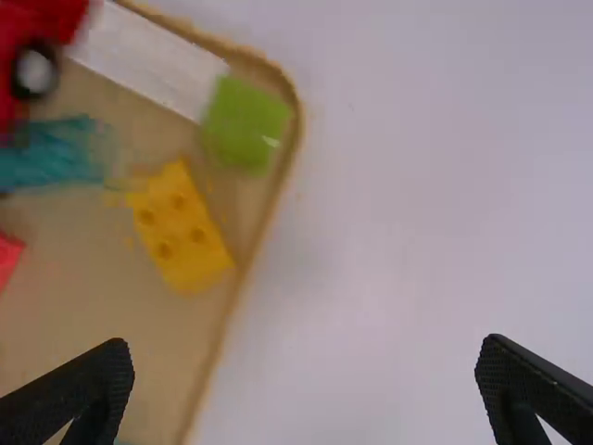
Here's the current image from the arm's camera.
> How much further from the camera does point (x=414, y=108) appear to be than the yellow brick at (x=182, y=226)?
3.3cm
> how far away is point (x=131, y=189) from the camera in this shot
16.5cm
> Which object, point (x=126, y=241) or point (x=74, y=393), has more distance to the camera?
point (x=126, y=241)
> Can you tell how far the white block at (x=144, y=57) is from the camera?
16.5cm
